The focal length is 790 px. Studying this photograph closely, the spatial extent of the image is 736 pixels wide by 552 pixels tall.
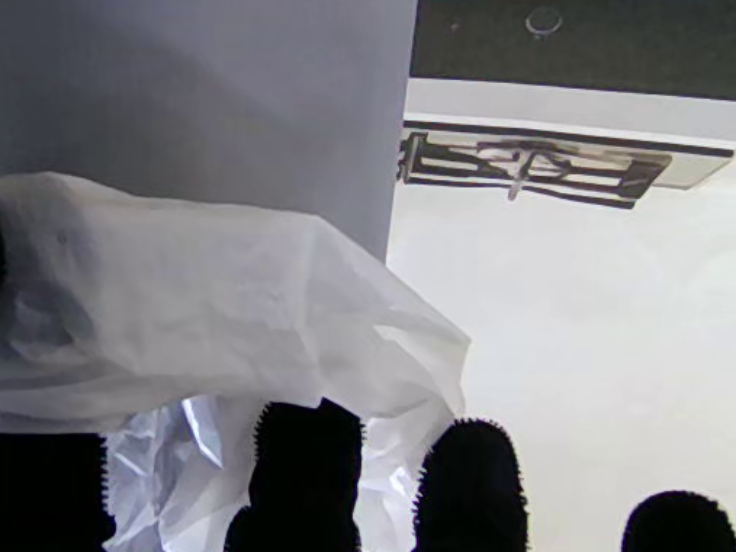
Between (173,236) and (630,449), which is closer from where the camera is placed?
(173,236)

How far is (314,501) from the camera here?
0.402 feet

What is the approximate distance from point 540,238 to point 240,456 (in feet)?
1.551

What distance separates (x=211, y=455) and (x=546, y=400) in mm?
457

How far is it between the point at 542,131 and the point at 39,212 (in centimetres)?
50.2

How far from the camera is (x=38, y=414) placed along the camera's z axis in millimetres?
98

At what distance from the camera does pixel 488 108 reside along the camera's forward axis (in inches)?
22.58

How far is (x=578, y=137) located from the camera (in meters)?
0.580

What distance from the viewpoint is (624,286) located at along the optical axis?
22.37 inches

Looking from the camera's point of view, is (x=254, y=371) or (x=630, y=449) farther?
(x=630, y=449)

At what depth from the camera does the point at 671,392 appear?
0.553 meters

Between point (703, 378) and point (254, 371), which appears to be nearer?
point (254, 371)

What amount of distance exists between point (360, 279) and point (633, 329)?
18.09 inches

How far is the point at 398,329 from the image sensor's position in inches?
5.59

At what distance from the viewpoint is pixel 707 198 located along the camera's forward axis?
22.37 inches

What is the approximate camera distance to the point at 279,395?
120 millimetres

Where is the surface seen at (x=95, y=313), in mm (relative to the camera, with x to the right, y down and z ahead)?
(-35, 5, 98)

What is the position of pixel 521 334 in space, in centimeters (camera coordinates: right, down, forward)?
(9.7, 4.0, 57.4)

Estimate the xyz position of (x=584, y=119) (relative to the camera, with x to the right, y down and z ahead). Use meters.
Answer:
(0.131, -0.099, 0.560)

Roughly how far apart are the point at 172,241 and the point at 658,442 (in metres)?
0.497

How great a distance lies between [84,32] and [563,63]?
49.1cm
